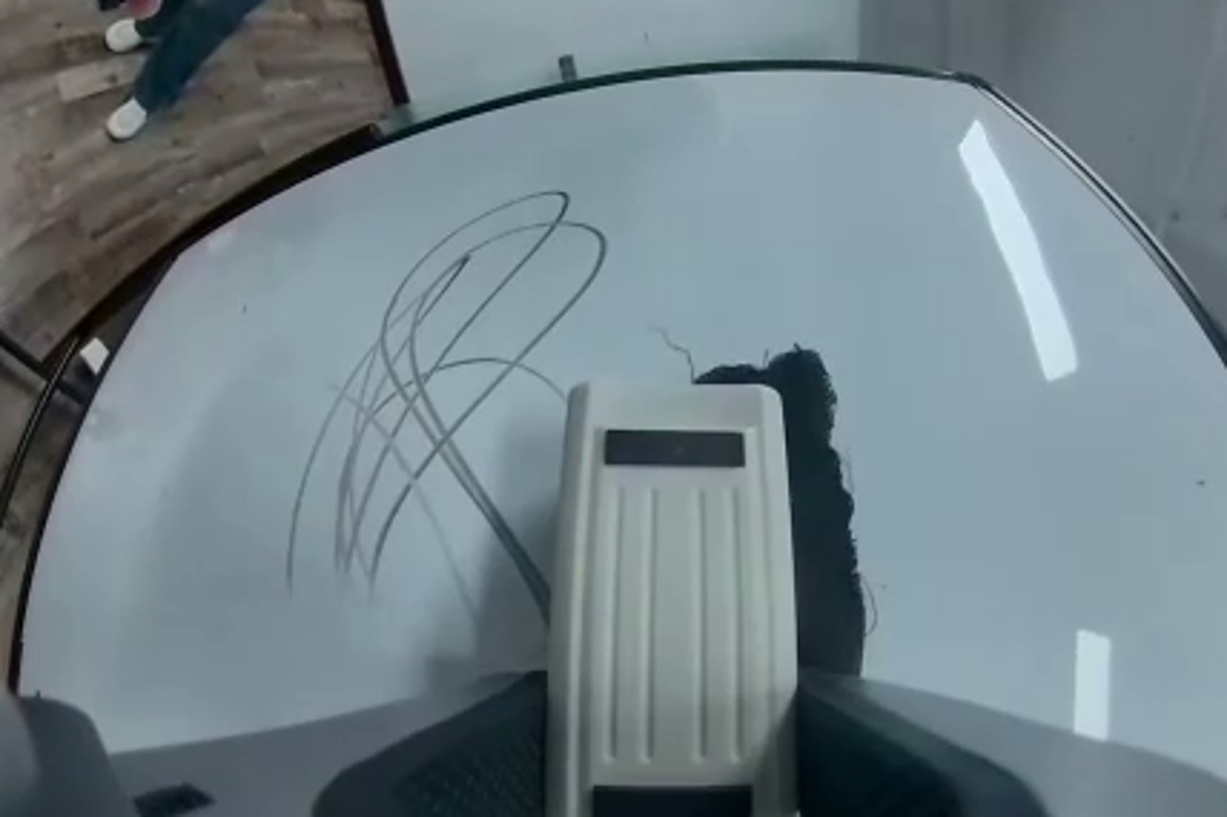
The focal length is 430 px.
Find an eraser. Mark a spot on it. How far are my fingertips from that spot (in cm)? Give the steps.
Where the fingertips would meet: pixel (644, 670), depth ≈ 10.7 cm
Eraser: pixel (672, 614), depth ≈ 8.8 cm
Forward = object depth - fingertip depth = 8.8 - 10.7 = -1.9 cm
Right of the fingertips ≈ 0.7 cm
Down from the fingertips ≈ -2.2 cm
Straight-line distance = √(forward² + right² + down²) = √((-1.9)² + 0.7² + (-2.2)²) = 3.0 cm
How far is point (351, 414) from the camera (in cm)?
15.4
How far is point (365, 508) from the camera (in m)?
0.14
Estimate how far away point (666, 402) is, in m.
0.10
